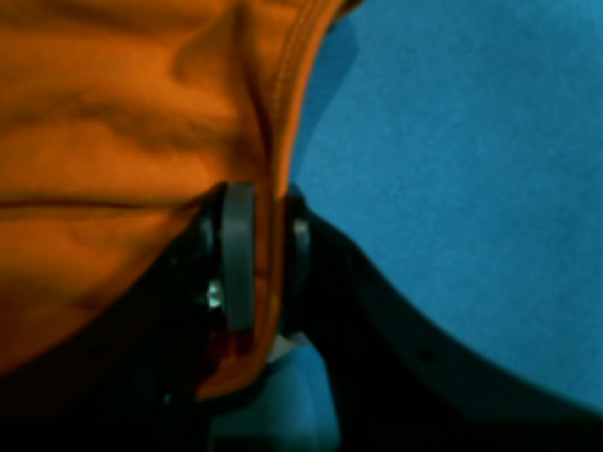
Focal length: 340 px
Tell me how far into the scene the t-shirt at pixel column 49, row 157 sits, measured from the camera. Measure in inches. From where the picture was taken, the t-shirt at pixel column 49, row 157 is about 4.1 inches away.
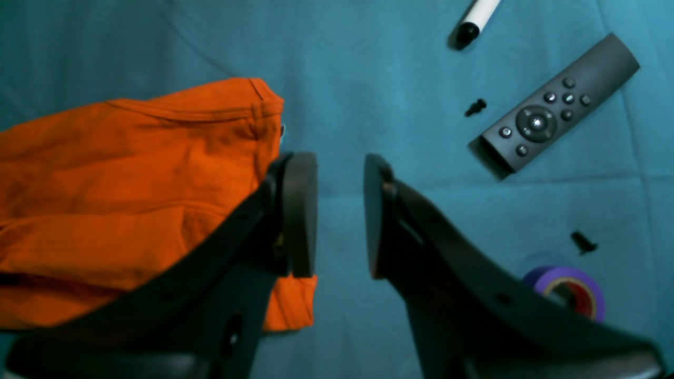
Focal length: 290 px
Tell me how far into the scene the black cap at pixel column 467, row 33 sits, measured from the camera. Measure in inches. From where the picture was taken, the black cap at pixel column 467, row 33 is about 9.3 inches away.
